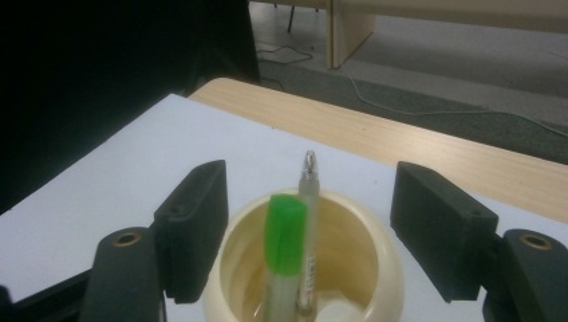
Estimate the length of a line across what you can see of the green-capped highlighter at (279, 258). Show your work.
True size ≈ 2.0 cm
Endpoints: (265, 257), (302, 260)
Apparent size = √((302 − 265)² + (260 − 257)²) = 37 px
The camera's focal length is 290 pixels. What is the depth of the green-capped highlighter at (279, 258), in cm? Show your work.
Distance = focal length × true size ÷ apparent size = 290 × 2.0 ÷ 37 = 15.7 cm
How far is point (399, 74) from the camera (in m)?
1.614
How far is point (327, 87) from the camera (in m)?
1.603
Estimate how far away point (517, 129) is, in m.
1.240
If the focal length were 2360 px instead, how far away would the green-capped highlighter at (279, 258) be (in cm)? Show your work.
Distance = focal length × true size ÷ apparent size = 2360 × 2.0 ÷ 37 = 127.6 cm
